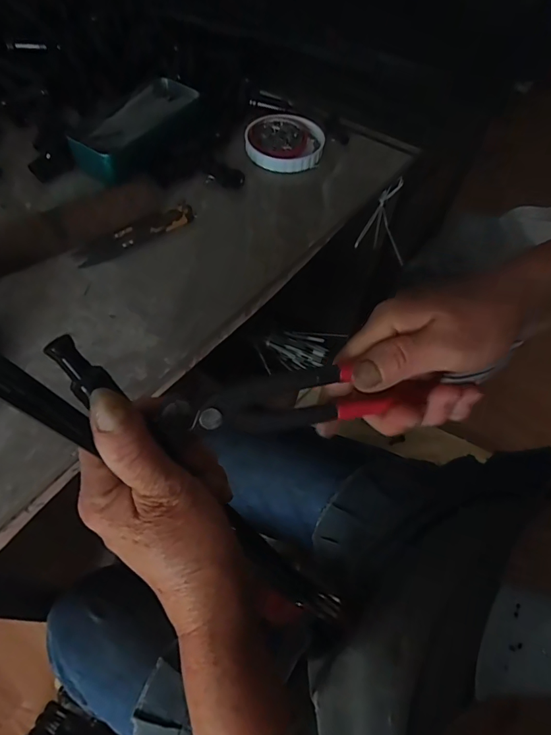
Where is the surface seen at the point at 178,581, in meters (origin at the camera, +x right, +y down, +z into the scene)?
(-0.046, 0.101, 0.207)

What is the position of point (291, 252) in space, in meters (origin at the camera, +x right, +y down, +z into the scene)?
(0.016, -0.112, 0.426)

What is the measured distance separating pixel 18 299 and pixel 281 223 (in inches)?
9.96

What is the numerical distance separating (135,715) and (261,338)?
0.97 metres

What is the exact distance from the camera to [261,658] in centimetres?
21.4

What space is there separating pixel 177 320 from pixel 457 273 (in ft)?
2.58

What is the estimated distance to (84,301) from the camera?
382 millimetres

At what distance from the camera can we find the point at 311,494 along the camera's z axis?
1.553 feet

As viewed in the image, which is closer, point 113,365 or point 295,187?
point 113,365

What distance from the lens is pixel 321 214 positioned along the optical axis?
458 mm

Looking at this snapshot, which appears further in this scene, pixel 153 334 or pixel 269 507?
pixel 269 507

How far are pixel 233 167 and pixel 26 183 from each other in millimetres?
219

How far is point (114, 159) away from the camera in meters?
0.45

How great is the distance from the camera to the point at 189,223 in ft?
1.44

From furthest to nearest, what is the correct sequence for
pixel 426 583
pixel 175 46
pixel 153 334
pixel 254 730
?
pixel 175 46
pixel 153 334
pixel 426 583
pixel 254 730

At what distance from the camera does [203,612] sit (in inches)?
8.12

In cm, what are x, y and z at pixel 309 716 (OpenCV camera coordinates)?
(2.8, 28.3, 35.6)

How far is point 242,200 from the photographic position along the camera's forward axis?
46.9 centimetres

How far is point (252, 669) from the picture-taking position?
206 millimetres

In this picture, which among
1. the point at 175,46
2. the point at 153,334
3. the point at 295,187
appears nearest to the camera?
the point at 153,334

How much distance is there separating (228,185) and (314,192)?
0.311ft

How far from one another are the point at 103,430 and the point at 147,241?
0.872ft

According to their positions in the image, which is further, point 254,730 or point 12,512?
point 12,512
